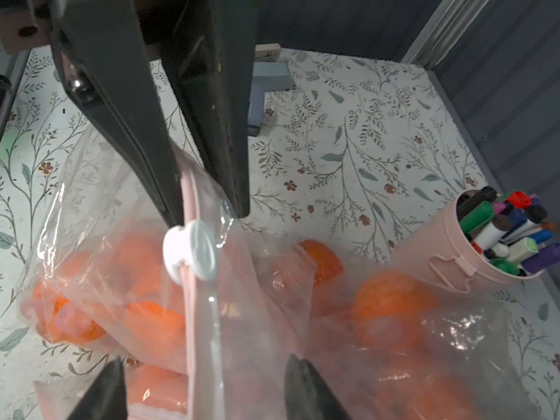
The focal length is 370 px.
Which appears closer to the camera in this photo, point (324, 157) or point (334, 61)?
point (324, 157)

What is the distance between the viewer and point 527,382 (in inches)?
18.92

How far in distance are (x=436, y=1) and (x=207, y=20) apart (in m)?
0.730

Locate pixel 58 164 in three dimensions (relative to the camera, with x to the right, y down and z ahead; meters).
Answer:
(-0.269, -0.051, 0.403)

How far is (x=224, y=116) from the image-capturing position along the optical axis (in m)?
0.132

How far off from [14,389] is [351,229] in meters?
0.398

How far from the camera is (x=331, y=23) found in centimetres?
69.9

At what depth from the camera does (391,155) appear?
59.8 centimetres

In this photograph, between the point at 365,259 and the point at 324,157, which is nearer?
the point at 365,259

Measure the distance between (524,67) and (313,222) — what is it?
1.398 ft

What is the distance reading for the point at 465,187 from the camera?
0.612m

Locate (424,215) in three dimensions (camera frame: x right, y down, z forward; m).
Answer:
(0.192, 0.003, 0.557)

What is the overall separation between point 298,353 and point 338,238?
22.1 centimetres

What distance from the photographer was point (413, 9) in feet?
2.342

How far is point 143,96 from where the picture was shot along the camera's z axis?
108 millimetres

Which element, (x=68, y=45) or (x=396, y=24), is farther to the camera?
(x=396, y=24)

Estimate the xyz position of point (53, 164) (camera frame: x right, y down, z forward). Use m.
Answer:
(-0.274, -0.051, 0.401)

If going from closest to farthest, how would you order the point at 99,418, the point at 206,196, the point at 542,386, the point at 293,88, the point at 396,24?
the point at 99,418, the point at 206,196, the point at 542,386, the point at 293,88, the point at 396,24

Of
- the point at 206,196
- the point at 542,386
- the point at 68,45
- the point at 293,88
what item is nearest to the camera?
the point at 68,45

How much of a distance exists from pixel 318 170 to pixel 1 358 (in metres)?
0.419

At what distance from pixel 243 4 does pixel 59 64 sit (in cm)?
6.9

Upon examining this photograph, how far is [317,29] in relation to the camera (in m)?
0.704

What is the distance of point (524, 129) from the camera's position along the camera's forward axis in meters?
0.642
